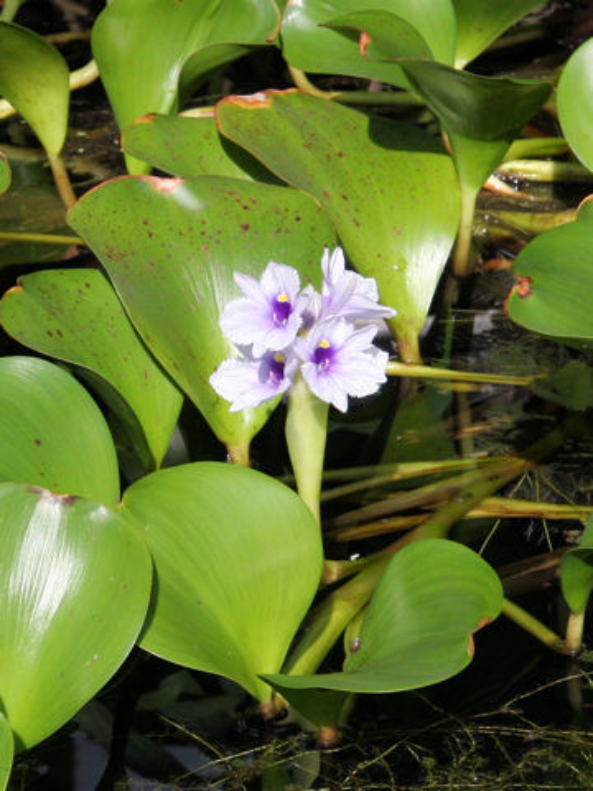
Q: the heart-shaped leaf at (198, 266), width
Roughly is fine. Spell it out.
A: twelve centimetres
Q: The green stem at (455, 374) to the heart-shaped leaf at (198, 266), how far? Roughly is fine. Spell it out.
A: fifteen centimetres
